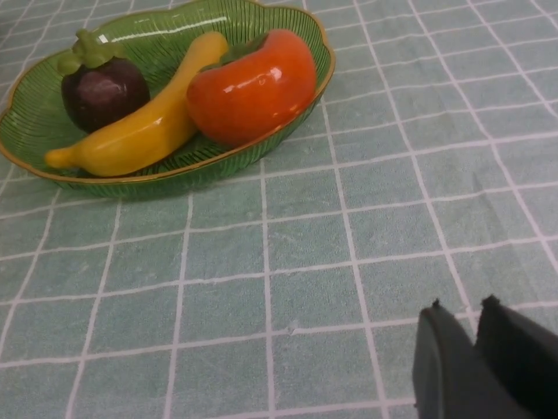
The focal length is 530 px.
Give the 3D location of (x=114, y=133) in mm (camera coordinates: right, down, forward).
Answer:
(-105, -48, 334)

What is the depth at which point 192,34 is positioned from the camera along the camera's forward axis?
46.1 cm

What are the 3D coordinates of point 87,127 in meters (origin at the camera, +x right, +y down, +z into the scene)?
(-0.139, -0.059, 0.380)

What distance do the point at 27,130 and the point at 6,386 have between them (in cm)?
20.3

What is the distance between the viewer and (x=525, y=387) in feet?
0.28

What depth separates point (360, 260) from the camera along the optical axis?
11.22 inches

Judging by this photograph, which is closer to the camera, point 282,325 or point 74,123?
point 282,325

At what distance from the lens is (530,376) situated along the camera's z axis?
86 mm

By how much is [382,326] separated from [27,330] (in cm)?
18.9

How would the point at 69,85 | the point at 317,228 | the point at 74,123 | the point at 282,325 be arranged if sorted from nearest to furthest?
the point at 282,325 → the point at 317,228 → the point at 69,85 → the point at 74,123

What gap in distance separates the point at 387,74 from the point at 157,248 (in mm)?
228

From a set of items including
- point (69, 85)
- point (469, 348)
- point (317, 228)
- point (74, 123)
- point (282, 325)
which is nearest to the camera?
point (469, 348)

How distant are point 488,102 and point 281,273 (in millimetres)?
197

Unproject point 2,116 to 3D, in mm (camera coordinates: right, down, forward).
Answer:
(-195, -66, 367)

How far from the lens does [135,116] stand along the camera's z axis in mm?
339

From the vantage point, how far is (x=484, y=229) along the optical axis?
0.29 meters

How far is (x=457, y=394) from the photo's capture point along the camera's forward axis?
8.0 centimetres

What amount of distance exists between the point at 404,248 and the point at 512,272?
0.05 meters

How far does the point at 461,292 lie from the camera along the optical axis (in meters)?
0.26

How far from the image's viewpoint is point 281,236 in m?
0.31

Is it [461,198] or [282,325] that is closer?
[282,325]

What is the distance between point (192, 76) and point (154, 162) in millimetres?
62

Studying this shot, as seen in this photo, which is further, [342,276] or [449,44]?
[449,44]
